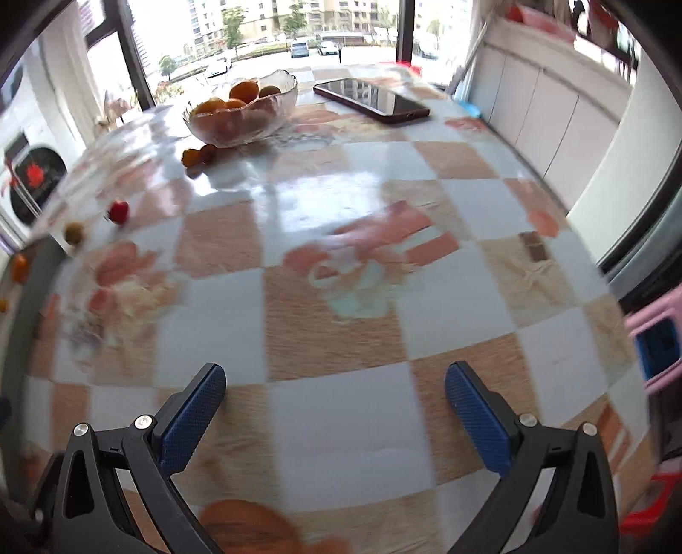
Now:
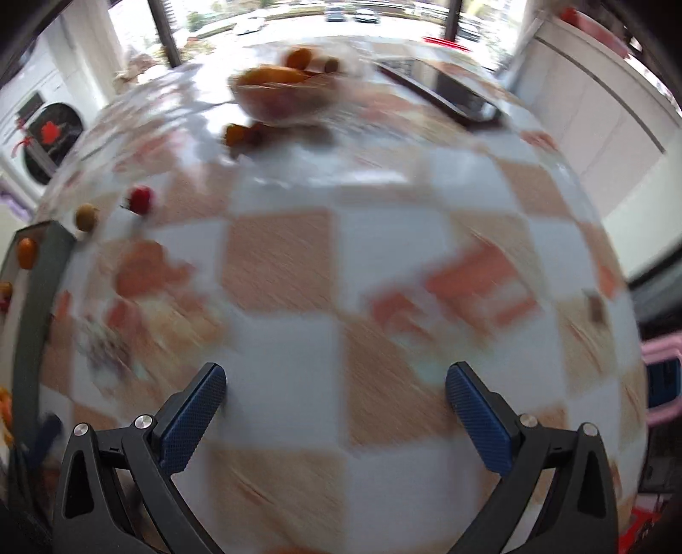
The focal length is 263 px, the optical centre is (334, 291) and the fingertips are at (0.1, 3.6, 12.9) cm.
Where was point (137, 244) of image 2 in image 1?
[115, 245]
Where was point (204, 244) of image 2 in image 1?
[167, 237]
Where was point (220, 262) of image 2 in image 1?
[178, 247]
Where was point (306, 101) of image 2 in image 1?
[248, 123]
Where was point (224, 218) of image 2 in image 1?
[183, 217]
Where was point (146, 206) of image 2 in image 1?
[122, 218]
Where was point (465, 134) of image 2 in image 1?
[388, 129]
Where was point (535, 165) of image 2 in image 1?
[456, 142]
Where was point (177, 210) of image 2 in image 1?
[147, 217]
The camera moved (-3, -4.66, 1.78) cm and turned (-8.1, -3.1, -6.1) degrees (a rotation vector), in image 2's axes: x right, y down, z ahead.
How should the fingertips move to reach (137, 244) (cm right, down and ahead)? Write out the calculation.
Match in image 1: (115, 245)
Lens distortion: too large to triangulate
Depth by eye ≈ 14.5 cm
Right of the camera ≈ -13.9 cm
Down from the camera ≈ -3.3 cm
Offset = (right, down, depth) - fingertips = (-13.9, -3.3, 14.5) - (0.1, 3.6, 12.9) = (-14.0, -6.9, 1.6) cm
If I closed now, would that point be between the fingertips? no
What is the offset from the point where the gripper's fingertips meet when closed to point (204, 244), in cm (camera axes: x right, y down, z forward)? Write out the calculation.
Match in image 1: (167, 237)
Lens distortion: too large to triangulate
Depth by eye ≈ 14.1 cm
Right of the camera ≈ -7.7 cm
Down from the camera ≈ -2.8 cm
Offset = (right, down, depth) - fingertips = (-7.7, -2.8, 14.1) - (0.1, 3.6, 12.9) = (-7.8, -6.4, 1.2) cm
If I closed now, would that point be between the fingertips? no
